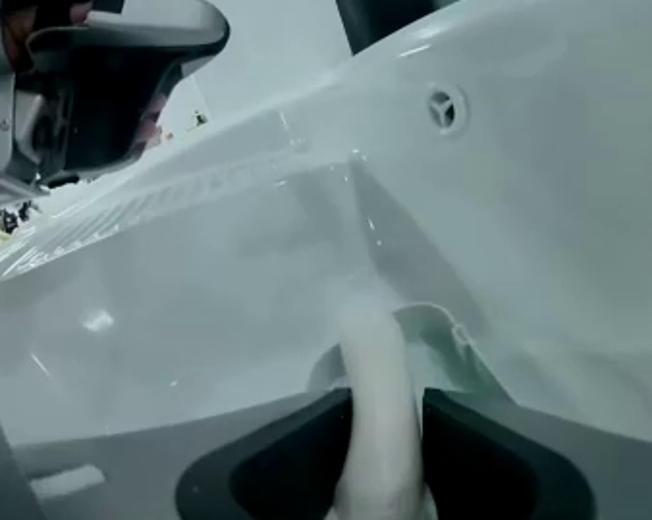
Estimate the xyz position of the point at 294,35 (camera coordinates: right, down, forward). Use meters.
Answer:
(-0.061, -0.322, 0.366)

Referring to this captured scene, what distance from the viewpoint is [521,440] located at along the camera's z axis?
0.056 meters

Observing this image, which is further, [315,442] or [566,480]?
[315,442]

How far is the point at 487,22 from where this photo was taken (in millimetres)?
122

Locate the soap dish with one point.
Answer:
(444,326)

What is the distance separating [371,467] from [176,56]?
215 mm

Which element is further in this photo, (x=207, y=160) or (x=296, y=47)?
(x=296, y=47)

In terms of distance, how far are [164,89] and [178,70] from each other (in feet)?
0.047

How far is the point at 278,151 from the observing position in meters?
0.337

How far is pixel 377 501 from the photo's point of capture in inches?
3.15

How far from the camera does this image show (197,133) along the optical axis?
344 mm

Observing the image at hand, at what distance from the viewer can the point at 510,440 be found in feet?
0.190

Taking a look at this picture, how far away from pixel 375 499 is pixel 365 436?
0.071 ft

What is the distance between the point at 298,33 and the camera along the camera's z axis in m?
0.366

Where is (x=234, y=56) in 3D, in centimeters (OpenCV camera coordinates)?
(-13.7, -27.2, 35.4)

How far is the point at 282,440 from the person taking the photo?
2.87 inches

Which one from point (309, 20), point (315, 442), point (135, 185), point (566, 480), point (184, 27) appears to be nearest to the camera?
point (566, 480)

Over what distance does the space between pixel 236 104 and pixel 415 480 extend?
44.1 centimetres
